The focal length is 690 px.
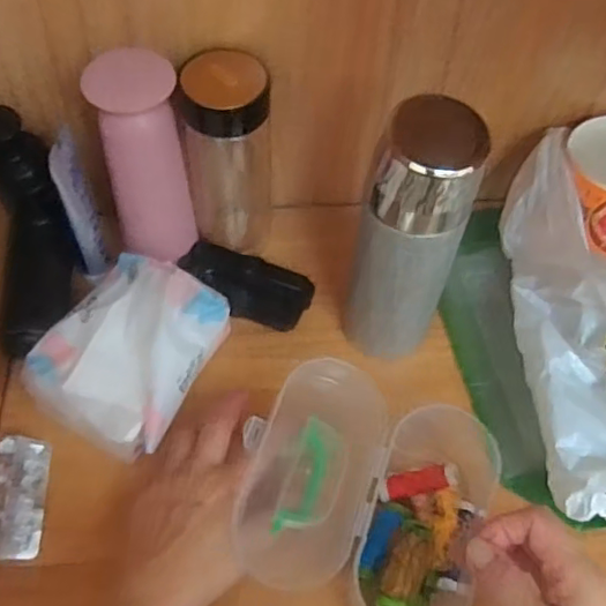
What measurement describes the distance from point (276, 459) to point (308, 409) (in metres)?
0.039

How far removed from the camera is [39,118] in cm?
52.7

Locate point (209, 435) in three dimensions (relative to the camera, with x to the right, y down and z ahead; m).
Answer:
(-0.063, 0.089, 0.465)

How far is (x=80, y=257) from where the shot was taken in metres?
0.548

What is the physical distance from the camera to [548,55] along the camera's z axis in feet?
1.706

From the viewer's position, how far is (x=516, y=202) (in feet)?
1.840

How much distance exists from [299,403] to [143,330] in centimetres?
13.0

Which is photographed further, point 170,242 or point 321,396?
point 170,242

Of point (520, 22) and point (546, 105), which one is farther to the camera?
point (546, 105)

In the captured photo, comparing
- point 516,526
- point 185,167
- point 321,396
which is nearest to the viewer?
point 516,526

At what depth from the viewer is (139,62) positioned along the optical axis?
44.1 cm

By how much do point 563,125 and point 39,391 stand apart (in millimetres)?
454

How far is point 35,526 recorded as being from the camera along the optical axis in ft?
1.551

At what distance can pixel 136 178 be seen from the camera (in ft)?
1.657

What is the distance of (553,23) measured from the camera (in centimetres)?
49.6

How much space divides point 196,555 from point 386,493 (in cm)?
14.5

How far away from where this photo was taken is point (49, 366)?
0.475 meters

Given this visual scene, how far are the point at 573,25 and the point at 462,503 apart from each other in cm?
35.0

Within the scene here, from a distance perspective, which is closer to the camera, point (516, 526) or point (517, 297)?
point (516, 526)

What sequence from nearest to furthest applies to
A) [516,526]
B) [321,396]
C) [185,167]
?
[516,526]
[321,396]
[185,167]

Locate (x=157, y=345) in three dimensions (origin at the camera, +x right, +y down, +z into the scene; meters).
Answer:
(-0.103, 0.030, 0.485)

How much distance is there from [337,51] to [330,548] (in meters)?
0.345

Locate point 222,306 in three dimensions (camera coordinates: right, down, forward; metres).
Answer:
(-0.060, 0.003, 0.514)
